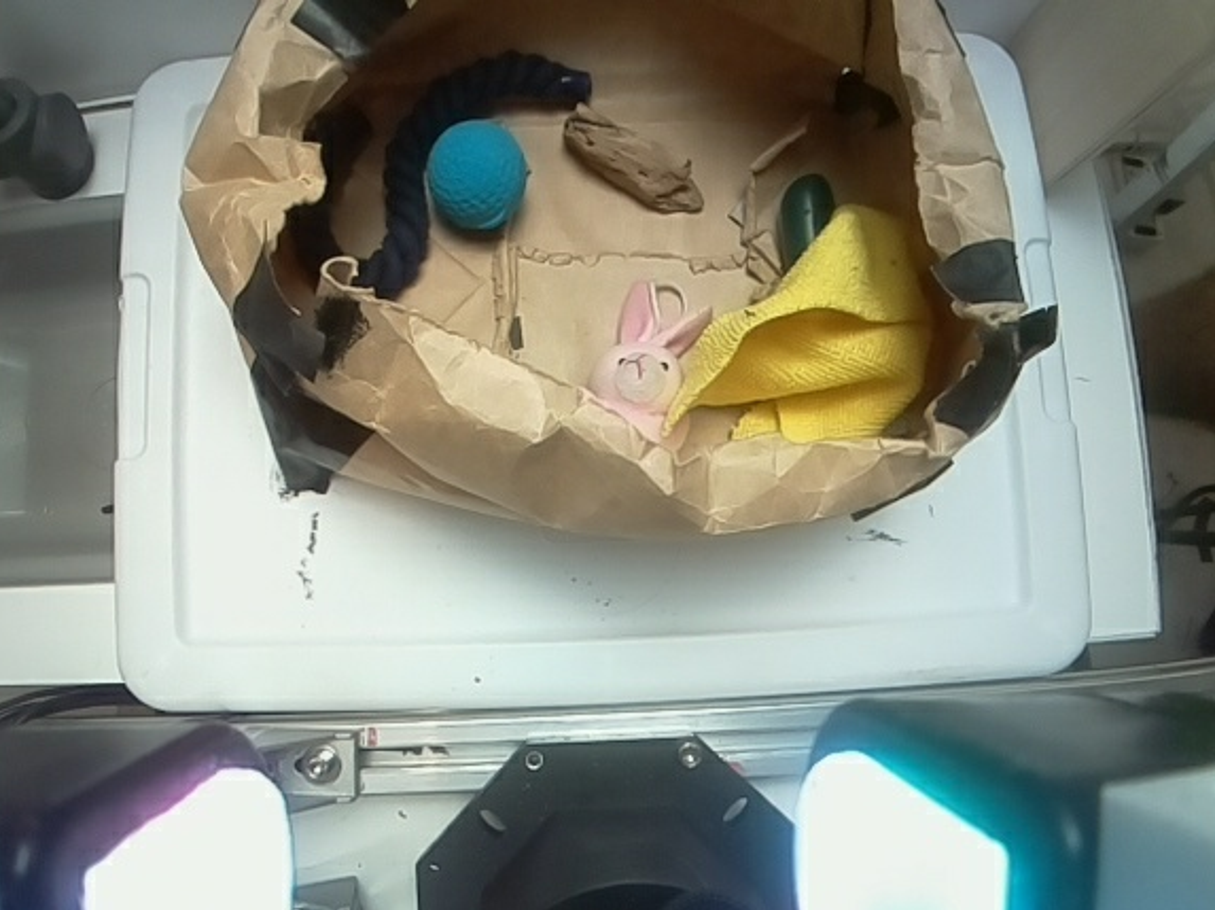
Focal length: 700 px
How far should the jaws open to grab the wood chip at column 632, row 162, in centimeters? 2.4 centimeters
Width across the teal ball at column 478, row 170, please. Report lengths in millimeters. 41 millimeters
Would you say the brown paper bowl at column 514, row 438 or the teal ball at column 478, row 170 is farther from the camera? the teal ball
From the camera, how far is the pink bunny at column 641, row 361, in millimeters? 264 millimeters
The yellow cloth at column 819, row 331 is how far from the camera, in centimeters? 24.8 centimeters
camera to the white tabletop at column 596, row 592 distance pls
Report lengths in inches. 11.6 inches
